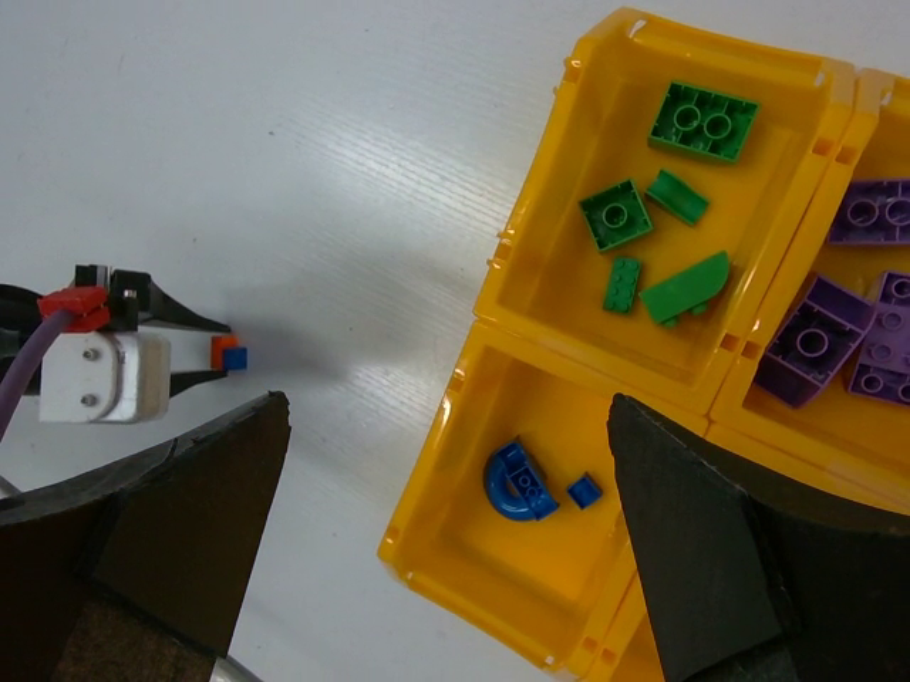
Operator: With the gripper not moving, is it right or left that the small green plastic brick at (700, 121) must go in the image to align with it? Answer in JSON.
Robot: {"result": "left"}
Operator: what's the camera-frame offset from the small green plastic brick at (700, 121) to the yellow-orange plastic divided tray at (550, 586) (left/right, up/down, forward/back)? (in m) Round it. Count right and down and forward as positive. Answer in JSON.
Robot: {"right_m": -0.07, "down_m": 0.27, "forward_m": 0.05}
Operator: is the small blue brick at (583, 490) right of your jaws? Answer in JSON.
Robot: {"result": true}
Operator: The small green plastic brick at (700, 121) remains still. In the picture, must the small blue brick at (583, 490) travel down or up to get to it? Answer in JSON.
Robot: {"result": "up"}
